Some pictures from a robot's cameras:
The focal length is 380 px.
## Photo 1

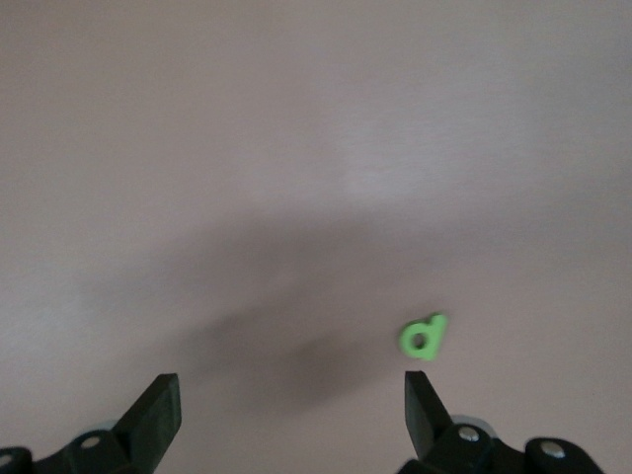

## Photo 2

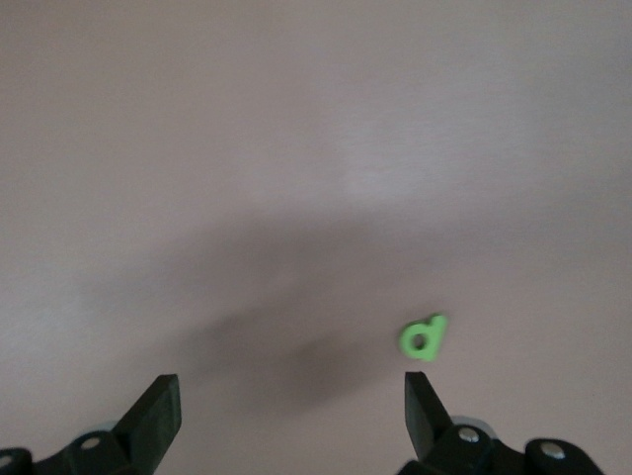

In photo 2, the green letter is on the right.
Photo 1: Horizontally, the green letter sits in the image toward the right.
